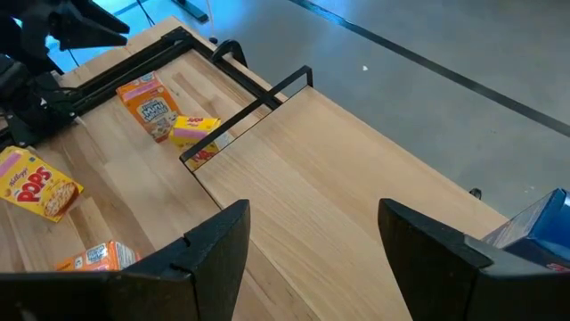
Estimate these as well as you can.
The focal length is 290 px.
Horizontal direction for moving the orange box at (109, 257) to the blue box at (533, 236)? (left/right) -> right
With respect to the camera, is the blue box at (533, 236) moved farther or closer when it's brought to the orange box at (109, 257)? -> farther
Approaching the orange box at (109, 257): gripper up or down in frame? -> down
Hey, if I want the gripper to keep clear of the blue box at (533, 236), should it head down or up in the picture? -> up
